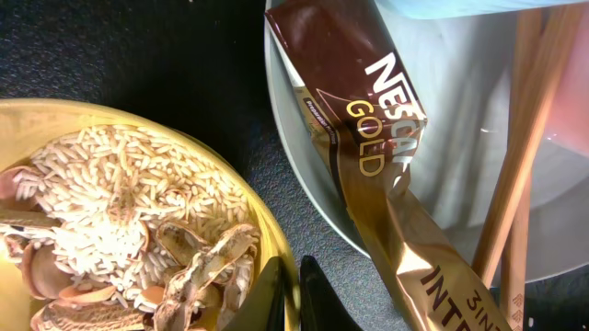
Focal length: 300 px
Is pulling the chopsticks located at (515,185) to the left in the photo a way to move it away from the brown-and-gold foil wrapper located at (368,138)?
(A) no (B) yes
A
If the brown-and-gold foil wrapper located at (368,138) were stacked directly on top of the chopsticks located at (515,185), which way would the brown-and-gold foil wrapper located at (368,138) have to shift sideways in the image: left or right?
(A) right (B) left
A
